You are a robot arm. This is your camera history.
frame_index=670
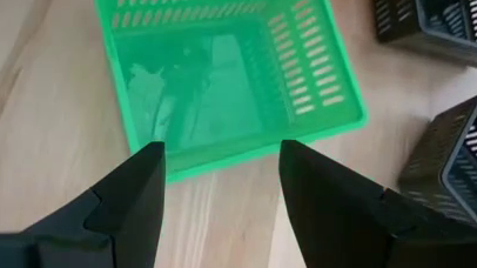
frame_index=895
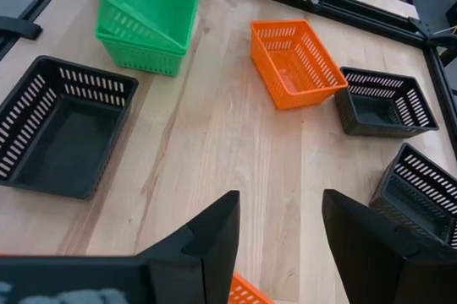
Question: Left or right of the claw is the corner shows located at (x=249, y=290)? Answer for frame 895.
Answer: Relative to the gripper, the corner shows located at (x=249, y=290) are on the left.

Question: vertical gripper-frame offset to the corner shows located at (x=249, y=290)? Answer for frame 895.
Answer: In the gripper frame, the vertical correction needed to align with the corner shows located at (x=249, y=290) is 6.2 in down.

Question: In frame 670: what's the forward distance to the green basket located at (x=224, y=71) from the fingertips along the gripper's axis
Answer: Looking down the gripper's axis, the fingertips are behind the green basket located at (x=224, y=71) by 6.5 in.

